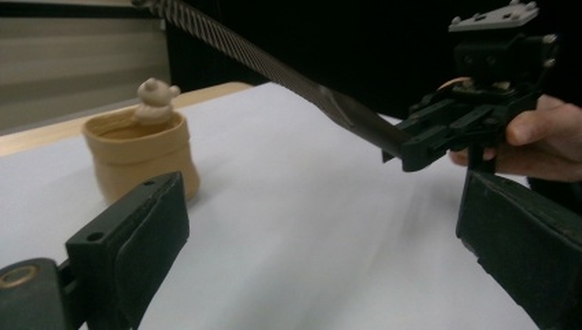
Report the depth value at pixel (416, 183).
0.361m
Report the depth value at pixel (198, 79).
1.429m
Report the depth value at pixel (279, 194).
0.311m
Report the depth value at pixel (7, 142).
0.370m
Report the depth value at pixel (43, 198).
0.262m
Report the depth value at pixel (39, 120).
1.263m
